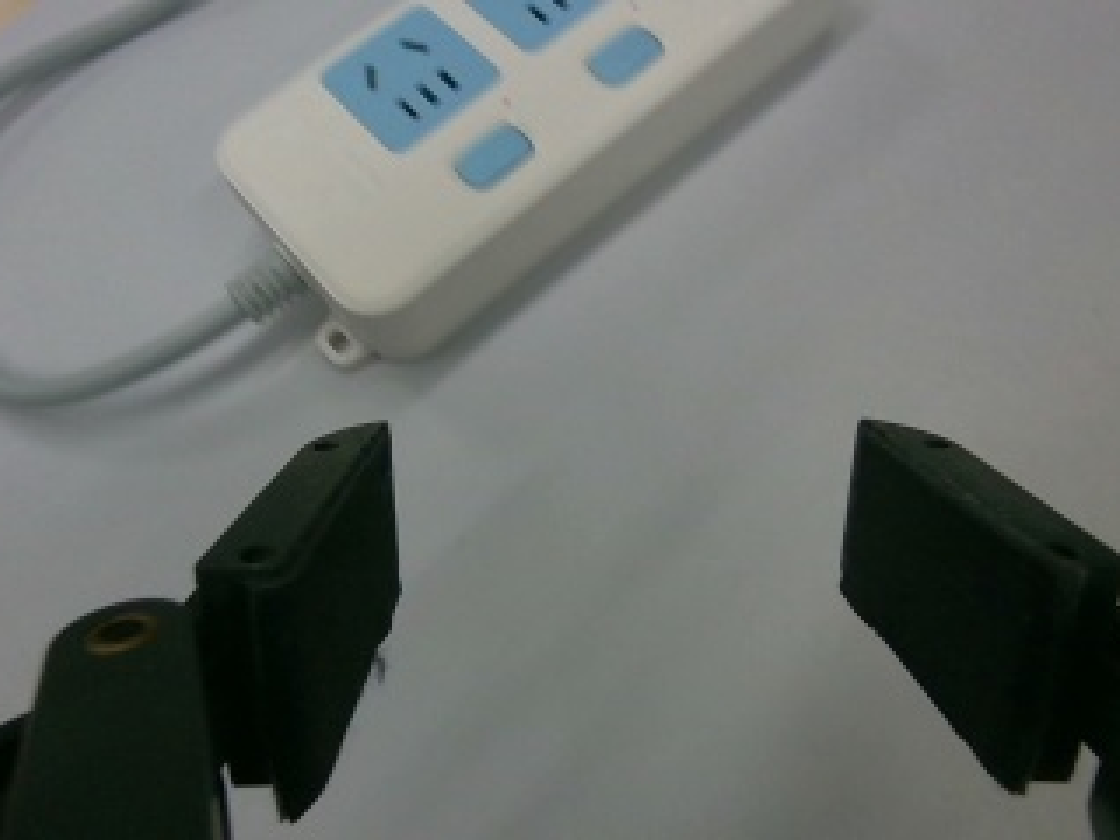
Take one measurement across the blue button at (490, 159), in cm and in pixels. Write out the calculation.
Physical size: about 1.9 cm
Endpoints: (464, 181), (524, 133)
Apparent size = sqrt((524 - 464)^2 + (181 - 133)^2) = 77 px
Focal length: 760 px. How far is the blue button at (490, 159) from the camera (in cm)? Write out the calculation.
Distance from the camera = focal length * physical size / apparent size = 760 * 1.9 / 77 = 18.8 cm
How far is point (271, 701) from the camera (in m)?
0.07
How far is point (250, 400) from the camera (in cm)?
19.6
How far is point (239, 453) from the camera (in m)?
0.19
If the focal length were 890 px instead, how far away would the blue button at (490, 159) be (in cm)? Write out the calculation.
Distance from the camera = focal length * physical size / apparent size = 890 * 1.9 / 77 = 22.0 cm
